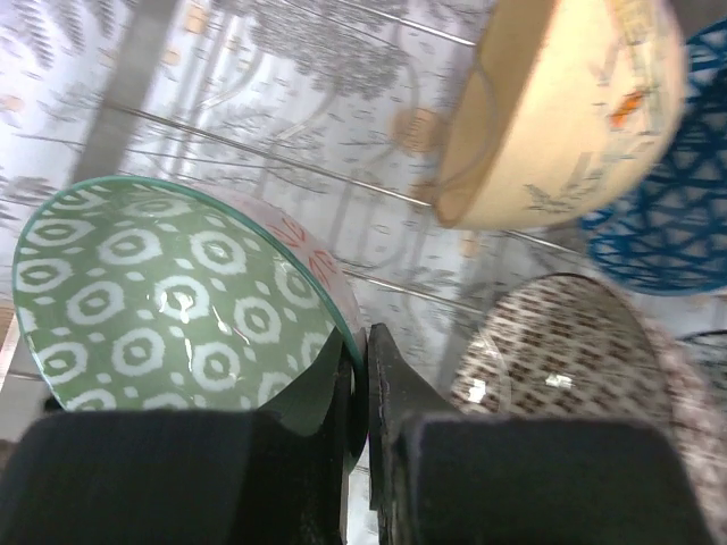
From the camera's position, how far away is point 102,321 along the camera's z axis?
16.1 cm

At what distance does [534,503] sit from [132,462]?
0.03m

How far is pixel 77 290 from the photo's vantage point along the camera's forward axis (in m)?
0.15

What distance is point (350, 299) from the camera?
12.4cm

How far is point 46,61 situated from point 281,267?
21.3 cm

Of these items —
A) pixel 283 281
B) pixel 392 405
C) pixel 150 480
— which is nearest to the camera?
pixel 150 480

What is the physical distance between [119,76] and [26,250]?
0.17m

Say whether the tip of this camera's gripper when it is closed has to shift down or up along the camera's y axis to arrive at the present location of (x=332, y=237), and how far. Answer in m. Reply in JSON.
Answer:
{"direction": "up", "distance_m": 0.041}

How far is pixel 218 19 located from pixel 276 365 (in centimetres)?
21.0

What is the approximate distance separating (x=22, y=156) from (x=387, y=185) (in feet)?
0.67

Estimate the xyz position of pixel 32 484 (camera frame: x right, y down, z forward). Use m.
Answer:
(-0.024, 0.015, 0.031)

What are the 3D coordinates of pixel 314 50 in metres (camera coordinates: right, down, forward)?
(-0.032, -0.135, 0.262)

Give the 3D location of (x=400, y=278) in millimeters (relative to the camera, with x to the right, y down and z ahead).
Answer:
(19, 1, 252)

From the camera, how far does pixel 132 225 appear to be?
0.14 meters

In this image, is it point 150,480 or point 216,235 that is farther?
point 216,235

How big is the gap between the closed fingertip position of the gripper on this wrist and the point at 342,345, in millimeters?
33

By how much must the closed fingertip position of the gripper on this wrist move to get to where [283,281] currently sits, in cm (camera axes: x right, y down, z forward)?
(-3.0, -1.7, 1.5)

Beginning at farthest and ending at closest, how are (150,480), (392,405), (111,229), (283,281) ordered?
(283,281) → (111,229) → (392,405) → (150,480)

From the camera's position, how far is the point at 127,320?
167 mm

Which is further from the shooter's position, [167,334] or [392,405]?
[167,334]

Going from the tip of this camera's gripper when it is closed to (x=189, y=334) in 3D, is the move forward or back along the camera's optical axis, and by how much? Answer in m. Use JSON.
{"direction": "forward", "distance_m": 0.031}

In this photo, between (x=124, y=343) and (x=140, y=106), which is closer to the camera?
(x=124, y=343)

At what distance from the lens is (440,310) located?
251 mm

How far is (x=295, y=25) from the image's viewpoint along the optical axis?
26.3 centimetres

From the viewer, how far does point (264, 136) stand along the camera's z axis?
0.26 meters

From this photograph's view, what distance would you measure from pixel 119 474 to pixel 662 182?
316mm

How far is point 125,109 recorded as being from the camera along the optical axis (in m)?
0.25
